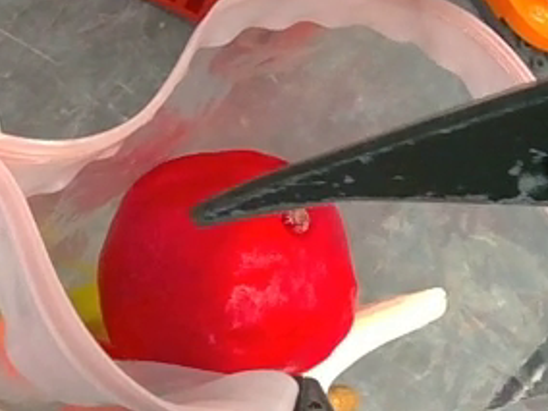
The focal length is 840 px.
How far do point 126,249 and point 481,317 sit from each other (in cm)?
9.7

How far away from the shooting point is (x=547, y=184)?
0.126 m

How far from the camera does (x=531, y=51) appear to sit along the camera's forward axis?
0.578 meters

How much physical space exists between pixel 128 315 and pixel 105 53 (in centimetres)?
30.7

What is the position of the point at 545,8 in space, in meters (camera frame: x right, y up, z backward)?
(0.182, 0.131, -0.569)

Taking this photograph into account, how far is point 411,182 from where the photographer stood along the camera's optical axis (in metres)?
0.139

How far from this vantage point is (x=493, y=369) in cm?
22.8

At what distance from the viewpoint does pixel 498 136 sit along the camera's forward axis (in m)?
0.126

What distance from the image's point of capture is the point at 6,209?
119mm

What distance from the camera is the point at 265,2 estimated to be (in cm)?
17.1

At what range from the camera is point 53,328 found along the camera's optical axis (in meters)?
0.124

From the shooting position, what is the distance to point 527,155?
0.124 meters

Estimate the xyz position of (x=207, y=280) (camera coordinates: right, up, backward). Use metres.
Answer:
(-0.016, -0.019, -0.203)

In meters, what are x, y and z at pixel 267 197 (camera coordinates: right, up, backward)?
(-0.001, 0.001, -0.163)
